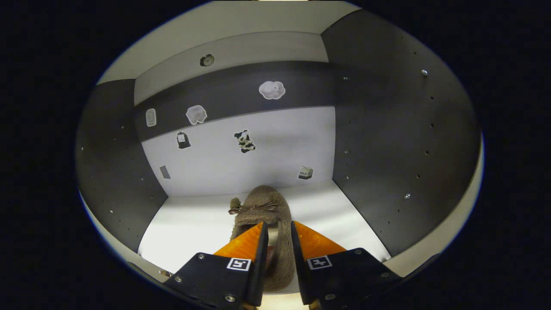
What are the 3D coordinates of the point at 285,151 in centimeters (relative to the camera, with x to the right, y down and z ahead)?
(2.0, -1.7, 31.7)

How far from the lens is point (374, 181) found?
0.594 feet

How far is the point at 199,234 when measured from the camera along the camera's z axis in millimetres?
222

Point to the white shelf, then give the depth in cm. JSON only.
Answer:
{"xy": [193, 228], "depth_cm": 23.6}

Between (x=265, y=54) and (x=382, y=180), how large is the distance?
344 millimetres

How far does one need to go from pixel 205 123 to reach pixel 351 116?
300 millimetres

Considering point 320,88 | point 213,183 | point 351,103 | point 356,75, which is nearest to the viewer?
point 356,75

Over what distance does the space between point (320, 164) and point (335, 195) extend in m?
0.099

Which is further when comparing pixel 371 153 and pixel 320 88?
pixel 320 88

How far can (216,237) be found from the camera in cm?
21.9

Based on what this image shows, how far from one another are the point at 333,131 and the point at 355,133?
8.9cm

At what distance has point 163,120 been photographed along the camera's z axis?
0.243 meters

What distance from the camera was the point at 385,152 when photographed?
0.486 feet

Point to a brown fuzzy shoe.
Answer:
[258,206]

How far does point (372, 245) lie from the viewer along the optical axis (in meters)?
0.151

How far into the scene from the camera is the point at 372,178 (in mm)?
186

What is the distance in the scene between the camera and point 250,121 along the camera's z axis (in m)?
0.278

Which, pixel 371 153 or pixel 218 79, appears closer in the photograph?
pixel 371 153

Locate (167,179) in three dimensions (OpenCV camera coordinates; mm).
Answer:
(-321, 71, 309)
